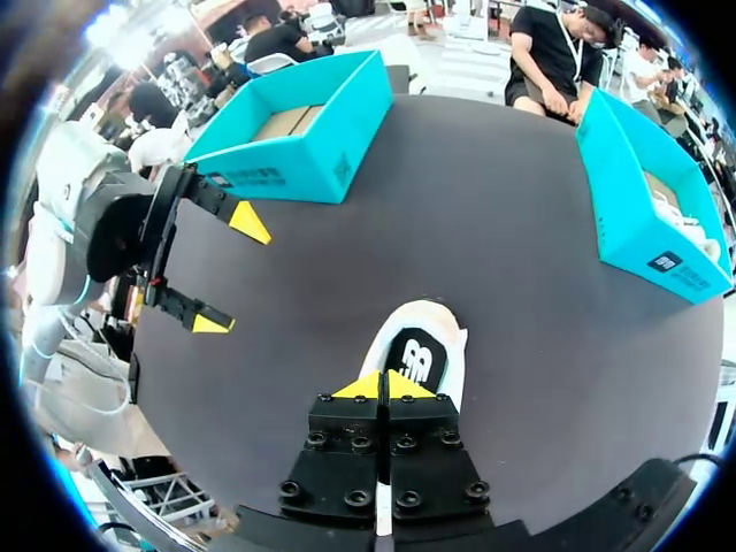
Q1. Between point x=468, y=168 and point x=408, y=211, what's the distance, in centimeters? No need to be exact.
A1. 13 cm

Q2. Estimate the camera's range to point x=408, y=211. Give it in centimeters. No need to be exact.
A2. 33 cm

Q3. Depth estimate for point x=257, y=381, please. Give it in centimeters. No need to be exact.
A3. 30 cm

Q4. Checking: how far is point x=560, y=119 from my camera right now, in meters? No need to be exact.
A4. 0.61 m

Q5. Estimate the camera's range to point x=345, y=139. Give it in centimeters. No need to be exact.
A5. 31 cm

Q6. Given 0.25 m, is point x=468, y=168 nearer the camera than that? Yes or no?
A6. No

